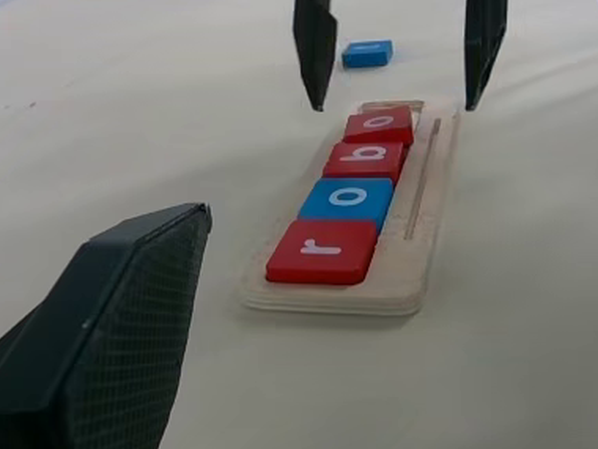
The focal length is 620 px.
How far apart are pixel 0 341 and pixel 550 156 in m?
0.245

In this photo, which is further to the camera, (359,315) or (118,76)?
(118,76)

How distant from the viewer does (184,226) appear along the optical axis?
91 mm

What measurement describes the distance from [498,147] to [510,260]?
93 millimetres

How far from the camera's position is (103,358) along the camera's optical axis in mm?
68

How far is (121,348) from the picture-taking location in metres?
0.072

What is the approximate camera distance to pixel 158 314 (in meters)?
0.083

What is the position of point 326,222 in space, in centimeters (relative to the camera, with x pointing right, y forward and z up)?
(1.0, 22.9, 0.1)

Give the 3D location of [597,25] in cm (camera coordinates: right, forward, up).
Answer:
(21.7, 42.2, 14.5)

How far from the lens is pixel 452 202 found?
245mm

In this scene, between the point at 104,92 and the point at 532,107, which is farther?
the point at 104,92

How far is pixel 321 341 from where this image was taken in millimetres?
189

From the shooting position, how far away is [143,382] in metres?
0.079

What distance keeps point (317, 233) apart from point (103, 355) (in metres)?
0.158

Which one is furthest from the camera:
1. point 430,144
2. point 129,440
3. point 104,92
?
point 104,92

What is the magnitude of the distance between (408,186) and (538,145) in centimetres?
7.3

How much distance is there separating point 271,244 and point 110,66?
0.349 metres

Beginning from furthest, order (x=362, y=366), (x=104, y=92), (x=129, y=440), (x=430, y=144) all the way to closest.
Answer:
(x=104, y=92) > (x=430, y=144) > (x=362, y=366) > (x=129, y=440)

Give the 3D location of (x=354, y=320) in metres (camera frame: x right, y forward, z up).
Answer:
(0.018, 0.194, -0.030)

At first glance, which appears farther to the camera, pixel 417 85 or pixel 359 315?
pixel 417 85

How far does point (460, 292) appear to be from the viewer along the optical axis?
0.196 meters

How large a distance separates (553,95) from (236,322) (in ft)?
0.735

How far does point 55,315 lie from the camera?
68 millimetres
